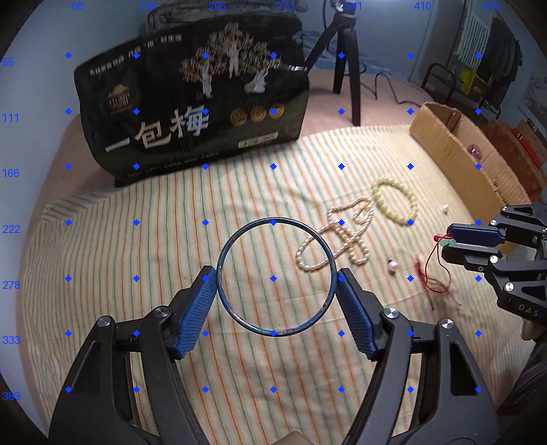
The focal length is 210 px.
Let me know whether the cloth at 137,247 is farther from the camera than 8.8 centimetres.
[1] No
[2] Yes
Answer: 2
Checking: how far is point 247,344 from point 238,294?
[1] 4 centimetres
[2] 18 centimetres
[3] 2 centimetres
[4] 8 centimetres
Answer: 1
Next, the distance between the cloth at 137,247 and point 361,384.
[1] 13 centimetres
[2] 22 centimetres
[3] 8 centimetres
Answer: 2
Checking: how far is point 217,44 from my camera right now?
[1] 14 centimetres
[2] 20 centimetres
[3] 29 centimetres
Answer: 1
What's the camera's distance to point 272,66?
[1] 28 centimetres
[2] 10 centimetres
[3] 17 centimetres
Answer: 3
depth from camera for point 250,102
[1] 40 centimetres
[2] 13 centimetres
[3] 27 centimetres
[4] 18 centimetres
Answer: 4
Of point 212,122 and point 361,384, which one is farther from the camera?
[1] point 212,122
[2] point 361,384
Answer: 1
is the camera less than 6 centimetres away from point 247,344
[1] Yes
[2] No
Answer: 2
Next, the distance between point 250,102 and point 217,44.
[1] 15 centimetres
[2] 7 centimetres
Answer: 2
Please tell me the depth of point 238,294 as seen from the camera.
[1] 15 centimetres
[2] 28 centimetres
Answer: 1
